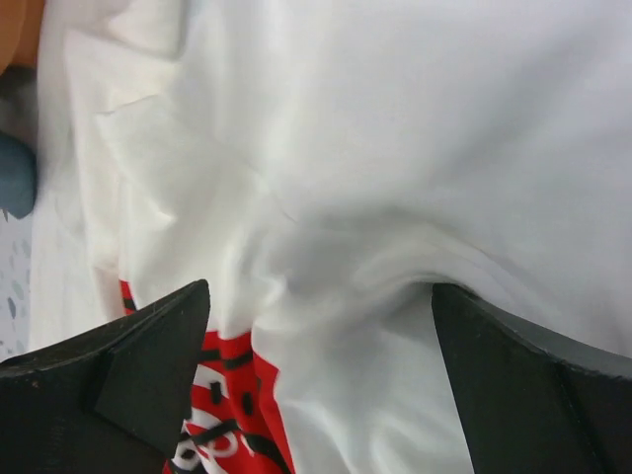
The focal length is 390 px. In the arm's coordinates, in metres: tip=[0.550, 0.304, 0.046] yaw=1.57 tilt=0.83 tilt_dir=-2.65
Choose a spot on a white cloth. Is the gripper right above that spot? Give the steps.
White cloth: at (323, 158)
Spot straight below the gripper: (329, 285)
Offset right in the image ~ -0.005 m
Offset up in the image ~ 0.049 m
Image right, in the arm's axes = (cos(yaw), sin(yaw)) = (cos(1.57), sin(1.57)) = (0.001, 1.000)
Image up, in the arm's axes = (-sin(yaw), cos(yaw)) = (-1.000, 0.001)
Move = offset right * image right + offset up * image up = -0.005 * (0.001, 1.000) + 0.049 * (-1.000, 0.001) = (-0.049, -0.005) m
New position = tip + move = (0.550, 0.304) + (-0.049, -0.005) = (0.501, 0.299) m
Length of the move = sqrt((-0.049)**2 + (-0.005)**2) = 0.049 m
Lined up (within 0.02 m)? 0.049 >= 0.02, so no
